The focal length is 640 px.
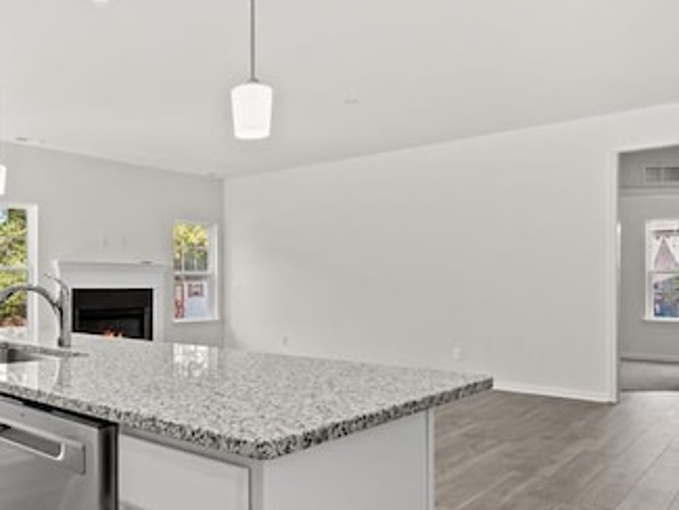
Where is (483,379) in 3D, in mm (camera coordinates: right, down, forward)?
(322, 294, 1572)

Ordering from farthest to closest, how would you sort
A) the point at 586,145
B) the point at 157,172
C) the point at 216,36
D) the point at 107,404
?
the point at 157,172
the point at 586,145
the point at 216,36
the point at 107,404

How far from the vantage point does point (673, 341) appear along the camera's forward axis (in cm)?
929

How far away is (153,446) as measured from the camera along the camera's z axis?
3.55 ft

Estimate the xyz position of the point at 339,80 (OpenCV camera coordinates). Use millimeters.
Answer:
(-37, -1269, 4881)

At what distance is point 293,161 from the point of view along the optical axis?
26.2 ft

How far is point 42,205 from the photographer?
658cm

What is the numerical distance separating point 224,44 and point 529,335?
4166mm

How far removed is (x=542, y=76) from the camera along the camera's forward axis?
509cm

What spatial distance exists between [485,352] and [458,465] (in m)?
3.12

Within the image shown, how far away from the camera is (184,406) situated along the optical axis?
1.15 m

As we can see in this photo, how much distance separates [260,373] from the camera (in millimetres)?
1637

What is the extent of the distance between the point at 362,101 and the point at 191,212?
3.73m

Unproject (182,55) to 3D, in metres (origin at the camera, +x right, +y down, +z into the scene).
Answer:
(-1.05, -1.32, 4.20)

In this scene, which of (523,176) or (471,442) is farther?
(523,176)

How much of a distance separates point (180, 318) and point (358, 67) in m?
4.85

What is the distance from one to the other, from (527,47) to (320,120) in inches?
81.7

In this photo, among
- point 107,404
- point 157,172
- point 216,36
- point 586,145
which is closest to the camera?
point 107,404

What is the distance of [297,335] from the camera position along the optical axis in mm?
8231

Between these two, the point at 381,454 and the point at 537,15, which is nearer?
the point at 381,454

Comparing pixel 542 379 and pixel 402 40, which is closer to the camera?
pixel 402 40

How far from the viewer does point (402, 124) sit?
6.38m

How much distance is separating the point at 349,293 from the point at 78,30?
4.84 m
